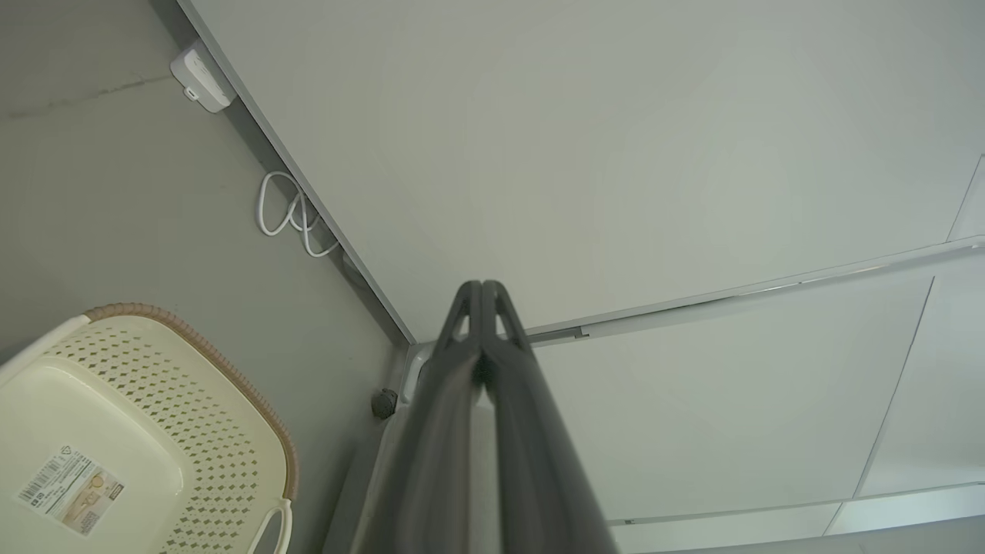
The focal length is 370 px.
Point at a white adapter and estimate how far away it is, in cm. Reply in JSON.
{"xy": [196, 70], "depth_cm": 59.7}
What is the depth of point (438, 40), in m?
0.562
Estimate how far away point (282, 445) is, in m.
0.442
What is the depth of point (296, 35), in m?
0.565
